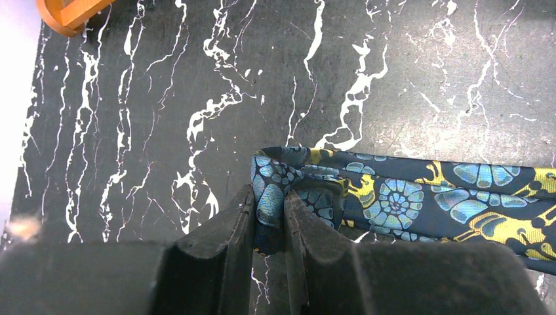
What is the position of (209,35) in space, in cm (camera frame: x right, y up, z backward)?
(-5.8, 11.3, -25.7)

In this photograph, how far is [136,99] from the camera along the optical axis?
282mm

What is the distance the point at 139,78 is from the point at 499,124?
11.89 inches

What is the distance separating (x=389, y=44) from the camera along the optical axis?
203mm

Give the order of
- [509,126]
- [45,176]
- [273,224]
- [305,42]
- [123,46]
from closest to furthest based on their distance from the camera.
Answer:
[273,224], [509,126], [305,42], [123,46], [45,176]

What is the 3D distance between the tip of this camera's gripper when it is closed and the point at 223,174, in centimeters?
10.1

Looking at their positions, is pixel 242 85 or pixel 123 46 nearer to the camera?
pixel 242 85

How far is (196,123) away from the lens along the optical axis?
0.256 meters

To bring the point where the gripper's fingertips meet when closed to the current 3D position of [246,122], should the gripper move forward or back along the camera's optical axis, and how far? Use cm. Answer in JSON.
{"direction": "forward", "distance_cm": 8.9}

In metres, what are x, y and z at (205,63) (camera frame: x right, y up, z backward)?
(-0.061, 0.087, -0.256)

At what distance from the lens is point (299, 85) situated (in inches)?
8.82

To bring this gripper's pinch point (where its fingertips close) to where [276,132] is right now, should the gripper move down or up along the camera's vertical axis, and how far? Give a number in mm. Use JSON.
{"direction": "up", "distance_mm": 40}

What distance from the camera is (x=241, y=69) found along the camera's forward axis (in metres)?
0.243

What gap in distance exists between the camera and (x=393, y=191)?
18.5 cm

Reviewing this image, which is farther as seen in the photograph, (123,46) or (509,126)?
(123,46)

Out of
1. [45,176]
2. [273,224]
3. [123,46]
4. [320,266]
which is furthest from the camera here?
[45,176]

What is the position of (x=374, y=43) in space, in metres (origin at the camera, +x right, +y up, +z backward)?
(0.075, 0.085, -0.206)

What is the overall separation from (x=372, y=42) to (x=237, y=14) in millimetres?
119

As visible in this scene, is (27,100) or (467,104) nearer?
(467,104)

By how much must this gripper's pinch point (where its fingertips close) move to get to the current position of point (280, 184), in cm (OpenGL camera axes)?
(0.6, 0.7, 2.2)

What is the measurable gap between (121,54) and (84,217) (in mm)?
177

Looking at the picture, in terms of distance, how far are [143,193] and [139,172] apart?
0.022m

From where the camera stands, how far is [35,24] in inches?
13.67

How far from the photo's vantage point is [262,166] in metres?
0.126

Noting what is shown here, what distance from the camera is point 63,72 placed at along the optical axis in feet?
1.060

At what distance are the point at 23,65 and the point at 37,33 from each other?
0.149 ft

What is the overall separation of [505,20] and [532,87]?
0.047 m
